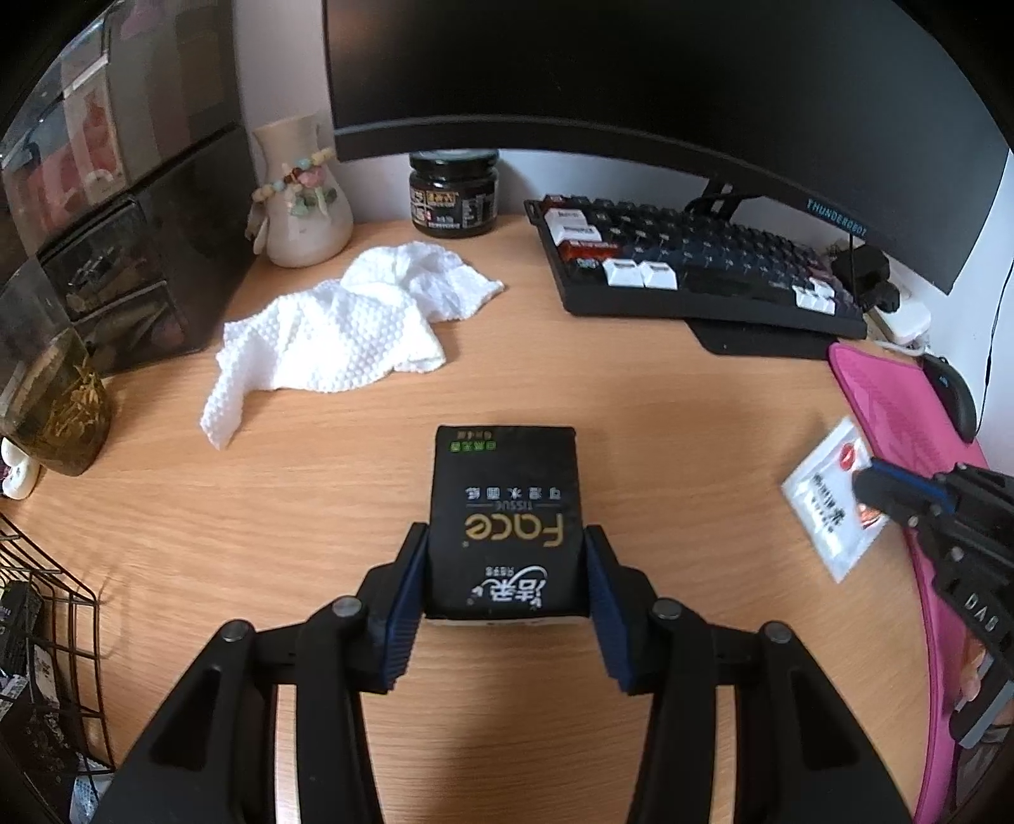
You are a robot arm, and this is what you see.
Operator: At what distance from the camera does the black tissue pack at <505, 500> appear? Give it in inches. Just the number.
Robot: 4.4
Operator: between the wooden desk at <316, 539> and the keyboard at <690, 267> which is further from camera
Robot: keyboard
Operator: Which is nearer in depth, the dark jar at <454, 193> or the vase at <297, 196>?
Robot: vase
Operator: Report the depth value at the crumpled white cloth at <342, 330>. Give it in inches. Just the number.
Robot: 6.3
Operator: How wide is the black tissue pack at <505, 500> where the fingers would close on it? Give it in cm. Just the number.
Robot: 4.5
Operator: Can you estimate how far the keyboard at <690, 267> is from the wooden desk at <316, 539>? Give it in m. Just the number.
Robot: 0.252
